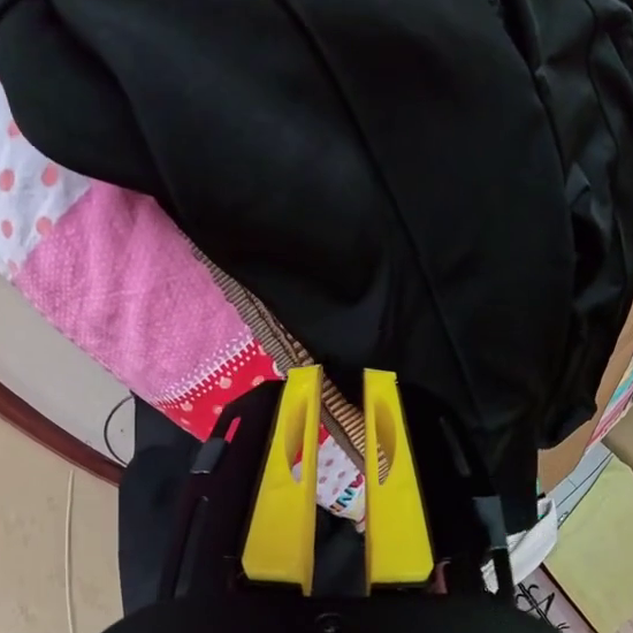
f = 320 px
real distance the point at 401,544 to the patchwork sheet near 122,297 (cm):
15.3
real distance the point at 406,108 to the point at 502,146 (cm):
6.5
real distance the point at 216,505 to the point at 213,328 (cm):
11.0
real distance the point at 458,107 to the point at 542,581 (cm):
238.6
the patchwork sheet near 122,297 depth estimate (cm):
14.3
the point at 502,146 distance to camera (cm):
15.4
